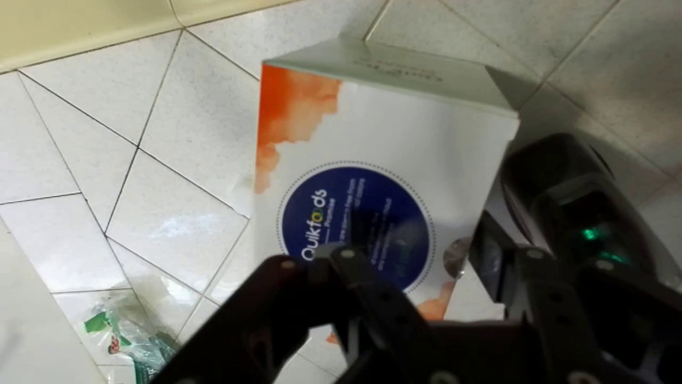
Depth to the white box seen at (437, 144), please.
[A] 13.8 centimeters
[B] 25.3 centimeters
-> [A] 13.8 centimeters
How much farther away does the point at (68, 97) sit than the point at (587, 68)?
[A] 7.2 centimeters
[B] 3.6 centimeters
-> [A] 7.2 centimeters
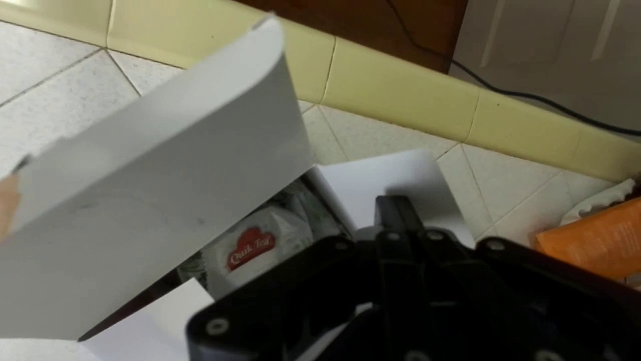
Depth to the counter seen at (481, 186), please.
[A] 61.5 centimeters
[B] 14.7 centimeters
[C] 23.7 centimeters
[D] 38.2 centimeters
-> [D] 38.2 centimeters
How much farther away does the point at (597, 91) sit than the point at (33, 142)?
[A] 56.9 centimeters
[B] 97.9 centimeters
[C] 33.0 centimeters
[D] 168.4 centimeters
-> [A] 56.9 centimeters
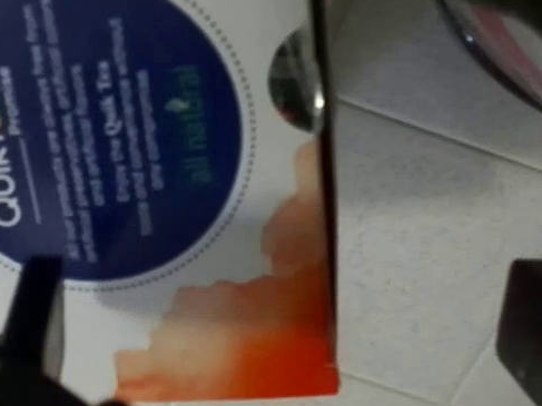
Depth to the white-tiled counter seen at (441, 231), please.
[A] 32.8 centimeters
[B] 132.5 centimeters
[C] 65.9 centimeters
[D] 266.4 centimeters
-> [A] 32.8 centimeters
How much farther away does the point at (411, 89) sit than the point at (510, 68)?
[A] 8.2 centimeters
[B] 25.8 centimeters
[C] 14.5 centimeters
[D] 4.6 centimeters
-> [D] 4.6 centimeters
